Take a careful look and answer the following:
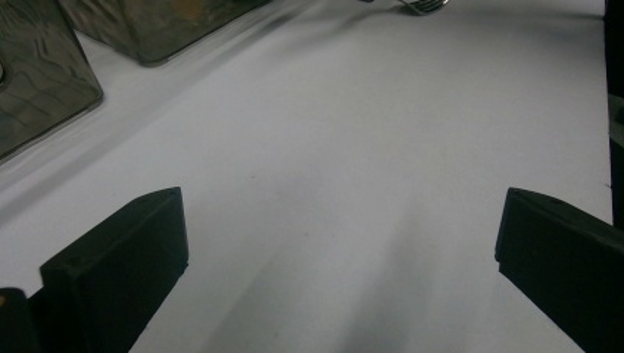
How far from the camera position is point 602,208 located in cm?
16.8

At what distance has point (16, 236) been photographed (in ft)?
0.420

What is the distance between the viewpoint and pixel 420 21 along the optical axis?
276 mm

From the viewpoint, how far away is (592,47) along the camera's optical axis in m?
0.278

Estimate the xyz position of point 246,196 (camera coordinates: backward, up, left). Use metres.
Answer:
(-0.150, -0.009, 0.031)

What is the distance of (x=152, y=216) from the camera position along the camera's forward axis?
7.1 cm

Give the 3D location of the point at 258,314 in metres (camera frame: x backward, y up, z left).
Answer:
(-0.120, -0.052, 0.020)

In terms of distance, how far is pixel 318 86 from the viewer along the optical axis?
20.7cm

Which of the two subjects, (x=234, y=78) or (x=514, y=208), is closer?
(x=514, y=208)

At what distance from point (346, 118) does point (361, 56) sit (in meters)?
0.069

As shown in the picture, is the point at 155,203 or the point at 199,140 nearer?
the point at 155,203

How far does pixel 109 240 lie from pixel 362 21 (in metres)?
0.262

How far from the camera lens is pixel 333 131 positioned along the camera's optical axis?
183 mm

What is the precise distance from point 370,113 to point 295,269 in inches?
4.27

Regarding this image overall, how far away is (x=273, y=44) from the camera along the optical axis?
0.230 meters

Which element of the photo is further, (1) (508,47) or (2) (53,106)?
(1) (508,47)

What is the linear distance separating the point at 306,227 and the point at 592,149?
7.36 inches
